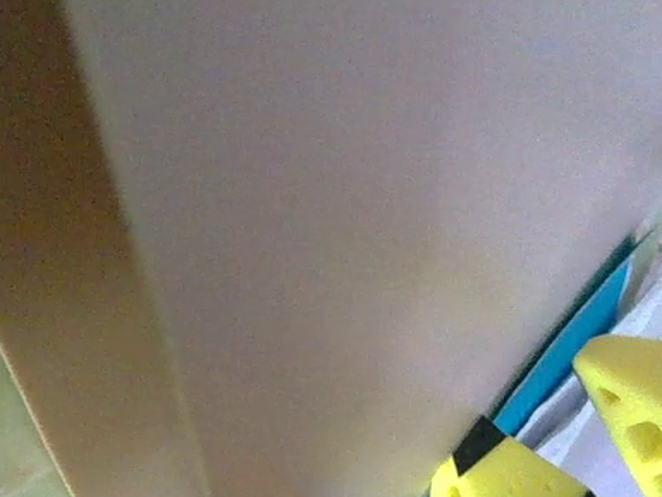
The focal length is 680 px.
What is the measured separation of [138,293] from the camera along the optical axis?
0.08 metres

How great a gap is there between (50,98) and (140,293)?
0.03 meters

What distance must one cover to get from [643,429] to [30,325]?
0.16m

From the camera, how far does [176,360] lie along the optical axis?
0.09 m

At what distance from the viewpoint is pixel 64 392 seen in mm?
78

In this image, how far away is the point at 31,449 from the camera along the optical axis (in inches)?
3.33

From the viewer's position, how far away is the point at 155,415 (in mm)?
93

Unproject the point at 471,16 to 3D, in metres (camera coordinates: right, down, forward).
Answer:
(0.022, -0.036, 0.111)

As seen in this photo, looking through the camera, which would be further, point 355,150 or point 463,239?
point 463,239

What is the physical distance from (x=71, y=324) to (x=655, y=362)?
0.525 feet

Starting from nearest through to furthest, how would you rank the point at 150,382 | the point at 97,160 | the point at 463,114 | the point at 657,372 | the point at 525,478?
the point at 97,160 → the point at 150,382 → the point at 463,114 → the point at 657,372 → the point at 525,478

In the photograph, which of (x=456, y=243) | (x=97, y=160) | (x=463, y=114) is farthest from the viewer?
(x=456, y=243)

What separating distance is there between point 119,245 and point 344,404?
0.266 feet

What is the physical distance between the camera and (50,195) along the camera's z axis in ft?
0.21

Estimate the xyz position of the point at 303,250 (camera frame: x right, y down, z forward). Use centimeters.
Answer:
(-0.4, 0.0, 10.1)

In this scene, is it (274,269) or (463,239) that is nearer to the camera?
(274,269)

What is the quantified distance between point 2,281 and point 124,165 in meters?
0.02

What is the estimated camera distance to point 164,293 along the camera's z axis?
0.266ft

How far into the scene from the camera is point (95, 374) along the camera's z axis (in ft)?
0.27

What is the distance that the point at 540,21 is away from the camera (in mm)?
131

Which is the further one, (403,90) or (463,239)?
(463,239)

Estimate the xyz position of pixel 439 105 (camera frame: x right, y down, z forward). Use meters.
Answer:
(0.017, -0.023, 0.115)

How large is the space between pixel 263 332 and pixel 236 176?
3.0 centimetres
